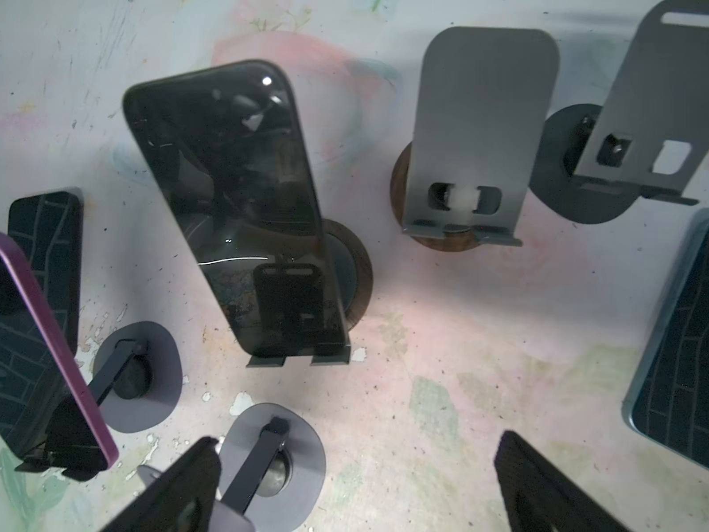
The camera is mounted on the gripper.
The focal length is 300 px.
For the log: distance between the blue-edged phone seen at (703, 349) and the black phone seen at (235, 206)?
Approximately 0.296 m
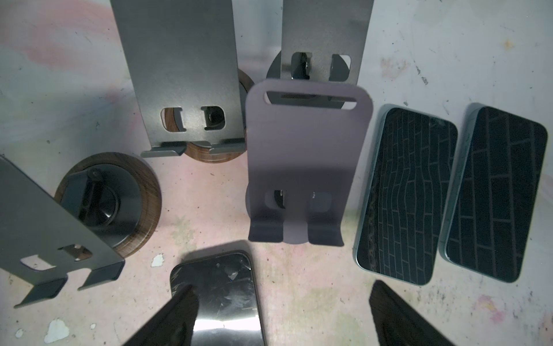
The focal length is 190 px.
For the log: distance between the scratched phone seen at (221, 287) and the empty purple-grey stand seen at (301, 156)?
Approximately 0.133 m
